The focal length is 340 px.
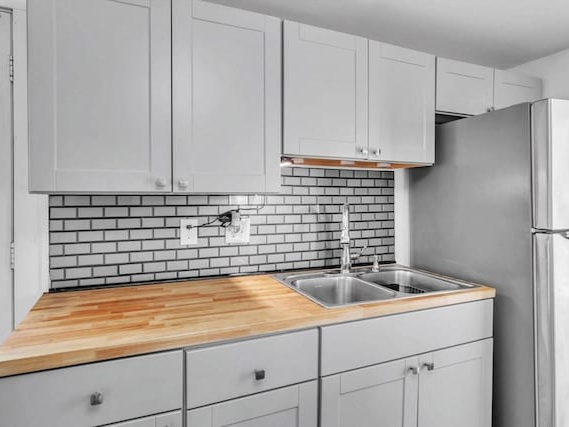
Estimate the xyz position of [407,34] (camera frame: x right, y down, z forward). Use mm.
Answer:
(741, -1081, 2095)

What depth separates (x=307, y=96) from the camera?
164 centimetres

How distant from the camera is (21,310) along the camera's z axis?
1.50m

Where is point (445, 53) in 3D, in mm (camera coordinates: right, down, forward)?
(1101, -1096, 2385)

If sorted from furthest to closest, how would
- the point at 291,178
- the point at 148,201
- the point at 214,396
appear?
the point at 291,178 > the point at 148,201 > the point at 214,396

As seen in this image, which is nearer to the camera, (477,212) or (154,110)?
(154,110)

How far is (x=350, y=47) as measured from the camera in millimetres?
1725

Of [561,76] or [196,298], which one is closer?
[196,298]

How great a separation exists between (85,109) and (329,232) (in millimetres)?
1459

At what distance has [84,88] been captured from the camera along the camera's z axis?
1.28 meters

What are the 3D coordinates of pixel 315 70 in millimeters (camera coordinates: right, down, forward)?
(148, -687, 1653)

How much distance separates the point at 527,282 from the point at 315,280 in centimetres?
101

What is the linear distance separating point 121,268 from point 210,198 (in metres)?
0.56

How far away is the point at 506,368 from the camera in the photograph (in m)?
1.76

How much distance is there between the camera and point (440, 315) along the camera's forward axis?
1.59 m

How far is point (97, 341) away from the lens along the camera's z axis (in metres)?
1.04

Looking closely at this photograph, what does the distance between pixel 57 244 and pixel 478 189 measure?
213cm

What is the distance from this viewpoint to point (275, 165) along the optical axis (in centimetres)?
160

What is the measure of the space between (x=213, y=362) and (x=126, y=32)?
1286 mm

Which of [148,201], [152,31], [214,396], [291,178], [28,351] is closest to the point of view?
[28,351]

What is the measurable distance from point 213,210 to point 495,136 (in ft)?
4.94

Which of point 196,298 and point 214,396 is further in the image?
point 196,298

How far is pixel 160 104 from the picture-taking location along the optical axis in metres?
1.38
